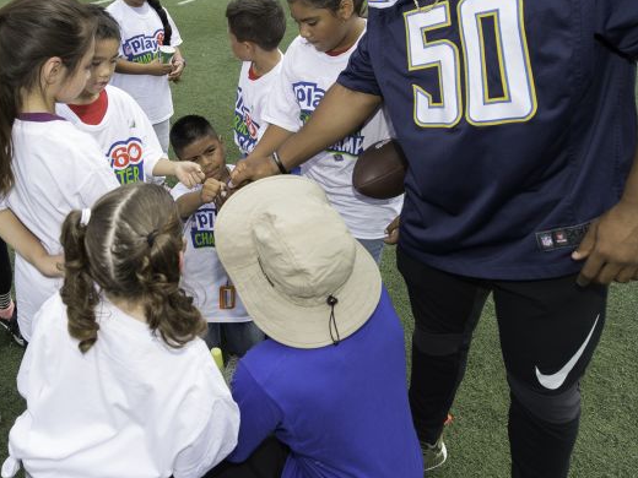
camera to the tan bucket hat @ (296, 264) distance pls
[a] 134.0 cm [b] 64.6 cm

a

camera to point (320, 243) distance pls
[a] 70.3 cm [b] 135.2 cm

b

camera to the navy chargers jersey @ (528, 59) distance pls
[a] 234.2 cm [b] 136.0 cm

b

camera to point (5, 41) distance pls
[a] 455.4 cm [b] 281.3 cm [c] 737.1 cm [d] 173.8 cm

d

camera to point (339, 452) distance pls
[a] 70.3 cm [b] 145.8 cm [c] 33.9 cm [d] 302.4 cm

b

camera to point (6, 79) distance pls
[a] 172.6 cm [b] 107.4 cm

a

